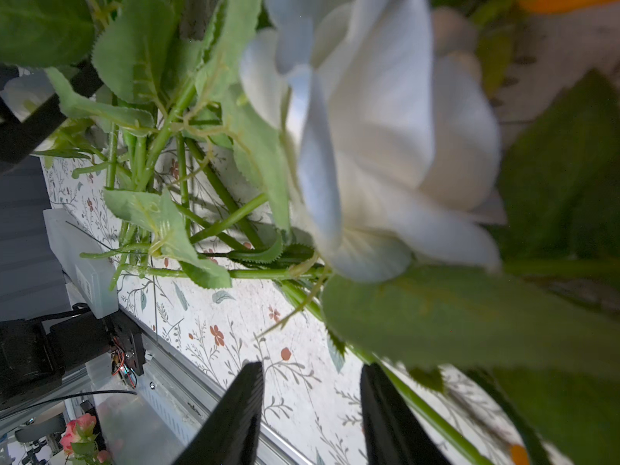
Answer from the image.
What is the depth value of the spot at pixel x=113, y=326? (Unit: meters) 0.381 m
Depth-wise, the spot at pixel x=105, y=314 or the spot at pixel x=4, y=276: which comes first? the spot at pixel x=105, y=314
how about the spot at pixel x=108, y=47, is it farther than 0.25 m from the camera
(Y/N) N
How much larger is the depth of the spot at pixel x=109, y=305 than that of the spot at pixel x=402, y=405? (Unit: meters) 0.297 m
